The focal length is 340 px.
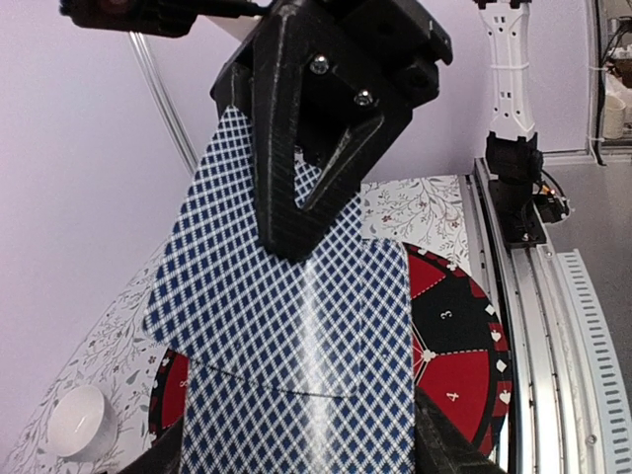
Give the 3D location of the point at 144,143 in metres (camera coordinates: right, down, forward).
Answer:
(-0.427, -0.225, 0.761)

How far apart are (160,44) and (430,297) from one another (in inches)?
33.23

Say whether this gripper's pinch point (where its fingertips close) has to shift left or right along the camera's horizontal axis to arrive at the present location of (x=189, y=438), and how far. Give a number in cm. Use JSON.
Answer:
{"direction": "left", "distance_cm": 2.8}

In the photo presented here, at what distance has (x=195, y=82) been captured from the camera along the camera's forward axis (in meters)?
0.762

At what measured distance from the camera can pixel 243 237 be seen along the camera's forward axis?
91 millimetres

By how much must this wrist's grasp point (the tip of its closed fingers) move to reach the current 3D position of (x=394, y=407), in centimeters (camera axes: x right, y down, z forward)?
(1.9, -0.9, -2.1)

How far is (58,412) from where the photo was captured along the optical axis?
0.341 meters

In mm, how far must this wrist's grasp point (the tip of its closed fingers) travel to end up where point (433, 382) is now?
290

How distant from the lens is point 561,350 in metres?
0.294

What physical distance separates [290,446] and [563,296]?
1.416 feet

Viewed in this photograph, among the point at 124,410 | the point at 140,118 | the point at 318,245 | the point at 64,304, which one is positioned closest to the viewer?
the point at 318,245

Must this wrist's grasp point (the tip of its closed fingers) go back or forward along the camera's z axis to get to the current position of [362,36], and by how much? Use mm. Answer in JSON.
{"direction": "forward", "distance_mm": 18}

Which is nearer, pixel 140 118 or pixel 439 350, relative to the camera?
pixel 439 350

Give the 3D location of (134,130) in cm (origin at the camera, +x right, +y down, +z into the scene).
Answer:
(-44.2, -25.1, 72.8)

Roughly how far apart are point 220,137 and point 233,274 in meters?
0.043

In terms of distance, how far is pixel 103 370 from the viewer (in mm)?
478

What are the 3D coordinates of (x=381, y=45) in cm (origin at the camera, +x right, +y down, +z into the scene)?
(2.6, -7.2, 11.4)

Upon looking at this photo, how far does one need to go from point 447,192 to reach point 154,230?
0.688m

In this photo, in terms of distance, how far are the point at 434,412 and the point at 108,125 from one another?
82.1 cm

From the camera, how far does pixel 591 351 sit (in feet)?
0.902

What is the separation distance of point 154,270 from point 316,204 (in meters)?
0.708

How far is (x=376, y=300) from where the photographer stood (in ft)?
0.298

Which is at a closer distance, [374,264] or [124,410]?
[374,264]

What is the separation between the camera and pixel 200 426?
6.1 centimetres

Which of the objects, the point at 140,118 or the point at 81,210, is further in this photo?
the point at 140,118

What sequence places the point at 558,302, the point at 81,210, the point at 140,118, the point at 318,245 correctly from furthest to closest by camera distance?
the point at 140,118 → the point at 81,210 → the point at 558,302 → the point at 318,245

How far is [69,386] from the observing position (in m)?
0.460
